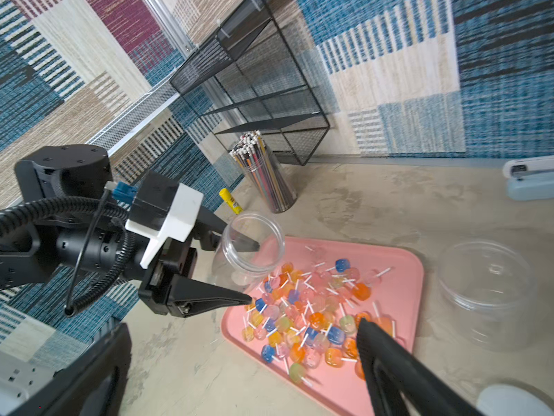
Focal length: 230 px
Along its own axes, the gripper should go toward the pink tray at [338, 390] by 11.4 cm right and 23.5 cm down.
Moving straight along its axis, the tool tip reaches the level of the pink tray after 10.3 cm.
